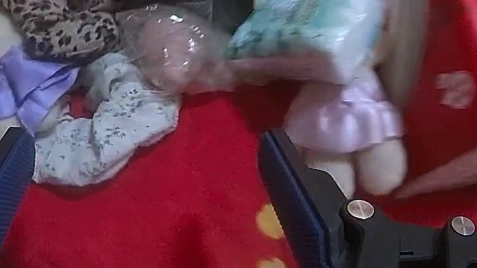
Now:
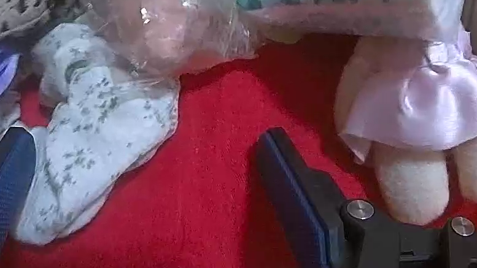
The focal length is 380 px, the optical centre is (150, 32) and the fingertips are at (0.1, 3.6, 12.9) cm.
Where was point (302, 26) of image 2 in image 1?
[263, 72]
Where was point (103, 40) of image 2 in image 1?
[135, 66]
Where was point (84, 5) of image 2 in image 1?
[126, 42]
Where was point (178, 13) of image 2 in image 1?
[186, 54]
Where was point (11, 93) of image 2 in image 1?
[67, 95]
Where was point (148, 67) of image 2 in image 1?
[163, 85]
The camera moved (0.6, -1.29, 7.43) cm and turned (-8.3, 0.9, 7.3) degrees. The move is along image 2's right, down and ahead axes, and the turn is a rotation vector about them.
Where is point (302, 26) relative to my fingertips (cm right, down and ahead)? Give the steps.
In image 1: (263, 72)
Lens distortion: small
Without the rotation = (263, 72) rotated by (8.3, -0.9, -7.3) degrees = (257, 3)
Shift in x = 257 - 302 = -45 px
Pixels from centre = 257 - 150 = 107 px
Depth = (focal length × move right - pixels from centre × move ahead) / shift = (380 × 0.6 - 107 × 7.43) / (-45) = (228 - 795.01) / (-45) = -567.01 / (-45) = 12.6 cm
Right of the camera ≈ 5.3 cm
Down from the camera ≈ -0.2 cm
Offset = (right, down, depth) - fingertips = (5.3, -0.2, 12.6) - (0.1, 3.6, 12.9) = (5.2, -3.8, -0.3) cm
Between the fingers? no
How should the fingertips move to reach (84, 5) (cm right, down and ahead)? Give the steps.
In image 1: (126, 42)
Lens distortion: small
Without the rotation = (126, 42) rotated by (8.3, -0.9, -7.3) degrees = (118, -10)
Shift in x = 118 - 84 = 34 px
Pixels from centre = 118 - 150 = -32 px
Depth = (focal length × move right - pixels from centre × move ahead) / shift = (380 × 0.6 - (-32) × 7.43) / 34 = (228 - (-237.76)) / 34 = 465.76 / 34 = 13.7 cm
Right of the camera = (x - centre x) × depth / focal length = (84 - 150) × 13.7 / 380 = -2.4 cm
Down from the camera = (y - centre y) × depth / focal length = (5 - 32) × 13.7 / 380 = -1.0 cm
Offset = (right, down, depth) - fingertips = (-2.4, -1.0, 13.7) - (0.1, 3.6, 12.9) = (-2.5, -4.6, 0.8) cm
Between the fingers? no
